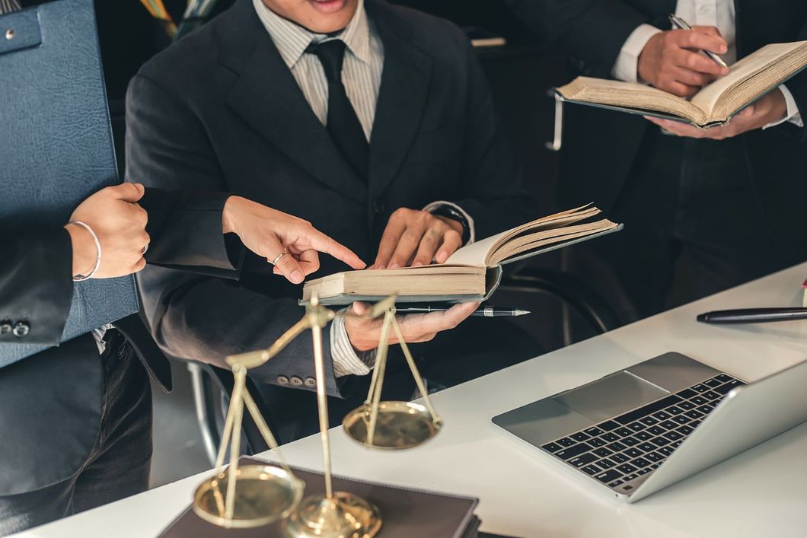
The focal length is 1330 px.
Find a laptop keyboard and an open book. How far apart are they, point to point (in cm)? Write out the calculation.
Laptop keyboard: at (641, 434), depth ~ 129.2 cm
Open book: at (461, 265), depth ~ 131.3 cm
Gap in the image plane ~ 24.0 cm
Depth gap = 131.3 - 129.2 = 2.1 cm
Total distance = sqrt(gap in the image plane**2 + depth gap**2) = sqrt(24.0**2 + 2.1**2) = 24.1 cm
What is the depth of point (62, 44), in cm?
127.0
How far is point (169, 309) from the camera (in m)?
1.614
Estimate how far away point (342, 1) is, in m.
1.656
